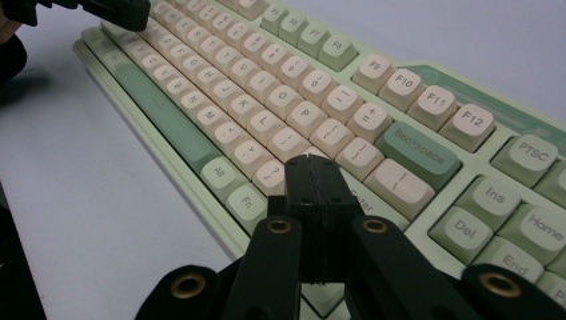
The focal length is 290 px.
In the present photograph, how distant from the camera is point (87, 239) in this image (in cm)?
17.4

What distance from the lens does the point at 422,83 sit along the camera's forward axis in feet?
0.496

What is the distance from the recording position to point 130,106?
0.641ft

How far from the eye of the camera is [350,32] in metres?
0.231

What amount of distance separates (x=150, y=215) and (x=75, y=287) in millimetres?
53

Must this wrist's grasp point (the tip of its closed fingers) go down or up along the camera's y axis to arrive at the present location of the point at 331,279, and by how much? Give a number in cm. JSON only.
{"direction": "down", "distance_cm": 2.4}

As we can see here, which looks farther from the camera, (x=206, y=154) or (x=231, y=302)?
(x=206, y=154)

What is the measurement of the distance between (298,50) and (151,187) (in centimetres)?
13.1

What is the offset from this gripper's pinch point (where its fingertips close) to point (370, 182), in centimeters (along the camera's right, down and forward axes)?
(3.3, 0.2, 2.5)

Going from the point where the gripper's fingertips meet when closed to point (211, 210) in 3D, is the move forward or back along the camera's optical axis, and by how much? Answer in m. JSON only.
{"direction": "forward", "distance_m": 0.035}

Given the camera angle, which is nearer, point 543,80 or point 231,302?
point 231,302

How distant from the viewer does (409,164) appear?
0.136 meters

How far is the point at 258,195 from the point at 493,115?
0.409 feet

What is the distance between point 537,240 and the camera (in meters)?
0.109

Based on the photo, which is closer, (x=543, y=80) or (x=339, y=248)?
(x=339, y=248)

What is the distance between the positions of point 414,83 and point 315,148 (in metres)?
0.062

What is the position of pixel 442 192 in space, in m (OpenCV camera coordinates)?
(0.073, 0.015, 0.132)

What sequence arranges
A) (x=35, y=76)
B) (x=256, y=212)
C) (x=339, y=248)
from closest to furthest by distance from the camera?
(x=339, y=248) < (x=256, y=212) < (x=35, y=76)

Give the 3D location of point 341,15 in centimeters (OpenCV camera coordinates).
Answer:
(5.0, -12.3, 24.3)

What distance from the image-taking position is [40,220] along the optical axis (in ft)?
0.609

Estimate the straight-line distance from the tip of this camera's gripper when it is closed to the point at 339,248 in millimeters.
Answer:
39

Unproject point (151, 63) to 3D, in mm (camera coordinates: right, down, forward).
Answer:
(-93, -70, 207)

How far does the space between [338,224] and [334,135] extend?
0.265ft

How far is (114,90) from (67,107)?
0.213ft

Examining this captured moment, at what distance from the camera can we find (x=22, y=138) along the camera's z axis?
8.94 inches

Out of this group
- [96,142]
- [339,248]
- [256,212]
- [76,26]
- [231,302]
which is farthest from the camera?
[76,26]

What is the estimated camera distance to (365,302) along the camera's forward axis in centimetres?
6.4
